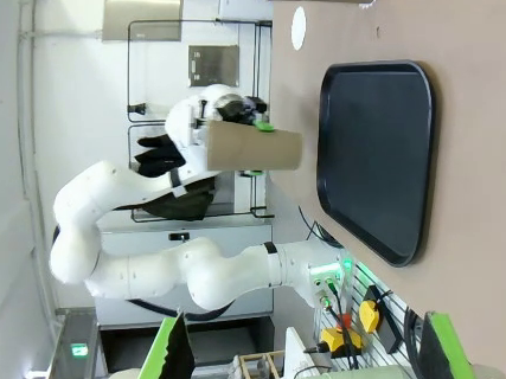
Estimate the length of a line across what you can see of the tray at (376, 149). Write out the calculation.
True size ≈ 26.4 cm
Opposite edges: (370, 246), (379, 62)
Size in pixels = sqrt((379 - 370)^2 + (246 - 62)^2) = 184 px
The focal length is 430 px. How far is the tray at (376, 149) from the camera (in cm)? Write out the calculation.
Depth = focal length * true size / size in pixels = 430 * 26.4 / 184 = 61.7 cm
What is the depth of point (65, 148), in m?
3.923
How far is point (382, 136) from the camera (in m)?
0.585
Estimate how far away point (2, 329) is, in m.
2.731
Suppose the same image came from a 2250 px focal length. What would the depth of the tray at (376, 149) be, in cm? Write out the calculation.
Depth = focal length * true size / size in pixels = 2250 * 26.4 / 184 = 322.8 cm
